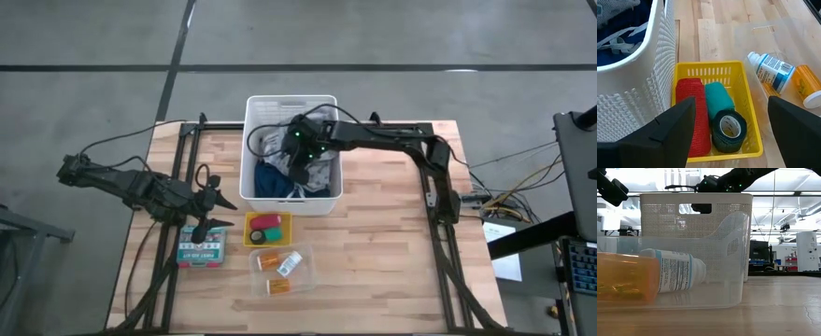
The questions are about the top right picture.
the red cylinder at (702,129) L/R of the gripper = Left.
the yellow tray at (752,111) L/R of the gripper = Right.
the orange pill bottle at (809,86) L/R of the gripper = Right.
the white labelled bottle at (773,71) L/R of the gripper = Right.
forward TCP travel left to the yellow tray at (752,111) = 5 inches.
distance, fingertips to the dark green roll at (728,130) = 7 inches.
